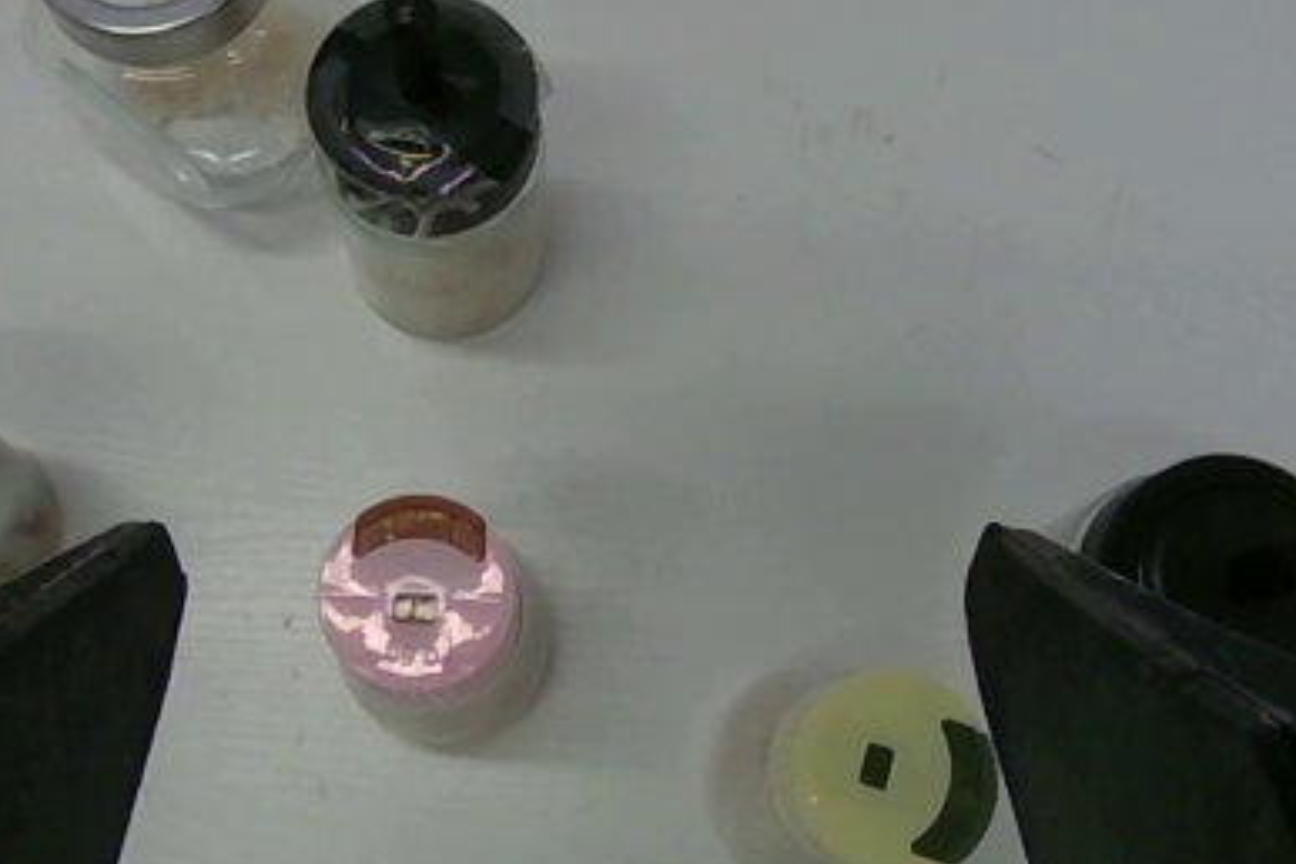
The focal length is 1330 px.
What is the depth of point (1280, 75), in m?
0.471
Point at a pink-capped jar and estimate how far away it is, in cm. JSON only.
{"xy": [437, 654], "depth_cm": 30.1}
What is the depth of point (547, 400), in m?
0.428
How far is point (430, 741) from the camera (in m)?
0.392
